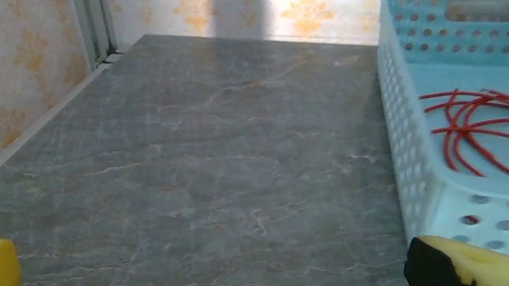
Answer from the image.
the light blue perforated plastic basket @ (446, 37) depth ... 40.0 centimetres
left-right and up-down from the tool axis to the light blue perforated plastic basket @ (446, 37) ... right by 24.1 centimetres and down by 3.4 centimetres
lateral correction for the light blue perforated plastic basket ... right
